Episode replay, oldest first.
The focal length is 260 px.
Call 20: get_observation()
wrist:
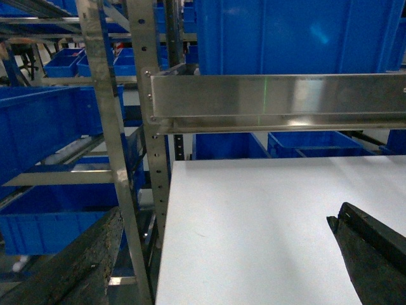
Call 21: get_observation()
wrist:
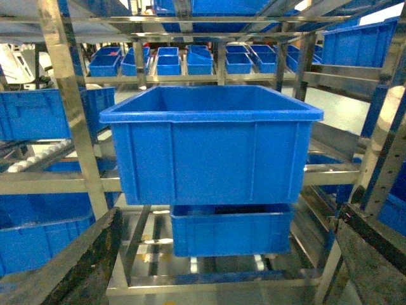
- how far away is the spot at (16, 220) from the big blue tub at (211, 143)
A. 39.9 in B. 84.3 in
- A. 39.9 in
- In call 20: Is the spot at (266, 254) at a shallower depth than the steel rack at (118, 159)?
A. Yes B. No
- A. Yes
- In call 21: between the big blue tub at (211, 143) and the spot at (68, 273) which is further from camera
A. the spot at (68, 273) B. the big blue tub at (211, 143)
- B. the big blue tub at (211, 143)
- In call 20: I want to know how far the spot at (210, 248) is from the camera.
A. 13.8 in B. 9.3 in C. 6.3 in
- A. 13.8 in
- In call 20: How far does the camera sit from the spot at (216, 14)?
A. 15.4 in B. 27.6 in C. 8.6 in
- A. 15.4 in
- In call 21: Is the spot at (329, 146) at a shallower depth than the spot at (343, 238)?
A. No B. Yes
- A. No
